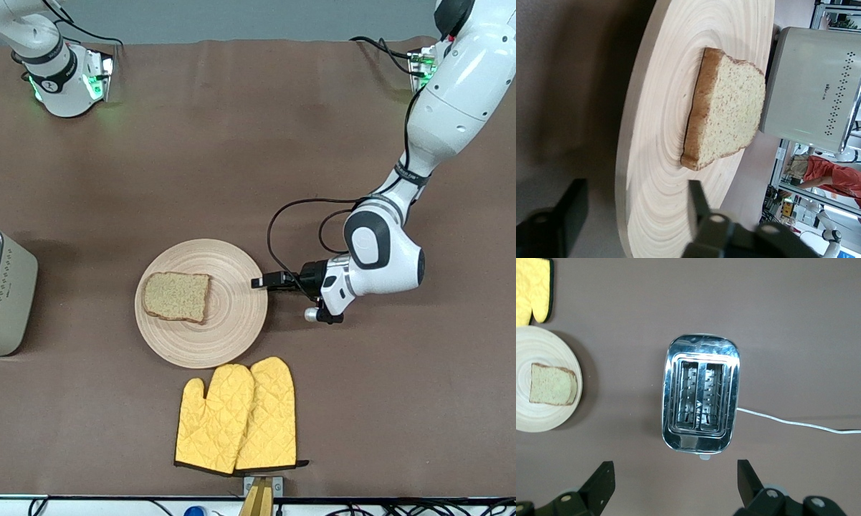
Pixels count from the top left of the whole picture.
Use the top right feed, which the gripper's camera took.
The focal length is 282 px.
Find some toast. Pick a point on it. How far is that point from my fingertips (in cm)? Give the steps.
Where the fingertips would meet: pixel (637, 203), depth ≈ 16.4 cm
Toast: pixel (728, 109), depth ≈ 29.2 cm
Forward = object depth - fingertip depth = 29.2 - 16.4 = 12.8 cm
Right of the fingertips ≈ 8.7 cm
Down from the fingertips ≈ -5.0 cm
Total distance = √(forward² + right² + down²) = √(12.8² + 8.7² + (-5.0)²) = 16.3 cm
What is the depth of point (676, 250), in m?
0.253
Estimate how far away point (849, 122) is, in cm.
53.9
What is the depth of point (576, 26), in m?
0.150
